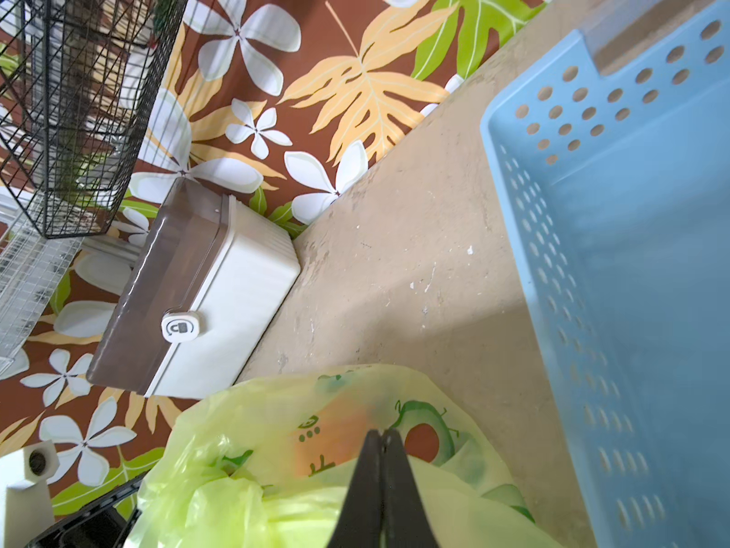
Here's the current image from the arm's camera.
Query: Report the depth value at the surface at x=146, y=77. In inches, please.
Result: The depth is 11.8 inches.
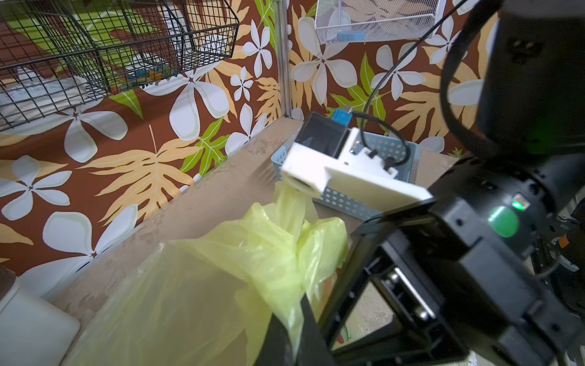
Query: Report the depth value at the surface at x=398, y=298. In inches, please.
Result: The depth is 4.1 inches.
